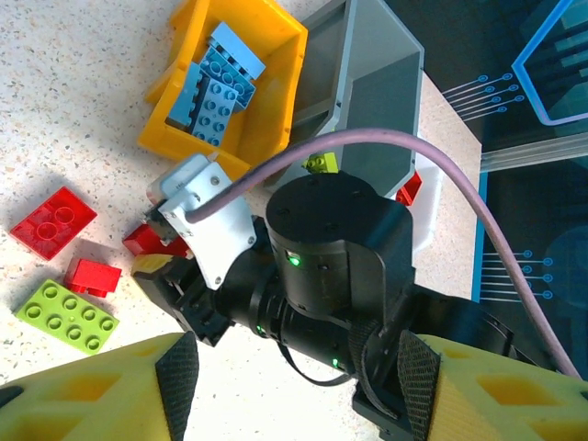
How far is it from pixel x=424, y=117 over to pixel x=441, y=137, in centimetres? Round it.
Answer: A straight line from pixel x=424, y=117 to pixel x=441, y=137 would be 7 centimetres long.
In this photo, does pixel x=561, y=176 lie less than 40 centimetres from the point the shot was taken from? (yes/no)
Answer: no
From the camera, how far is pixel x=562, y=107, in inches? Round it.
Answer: The camera is separated from pixel x=562, y=107 by 29 inches.
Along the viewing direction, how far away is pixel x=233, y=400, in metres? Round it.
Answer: Measured from the camera, pixel x=233, y=400 is 0.37 metres away.
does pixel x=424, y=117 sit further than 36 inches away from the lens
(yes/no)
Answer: no
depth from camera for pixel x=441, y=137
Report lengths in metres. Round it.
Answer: The camera is separated from pixel x=441, y=137 by 0.76 metres.
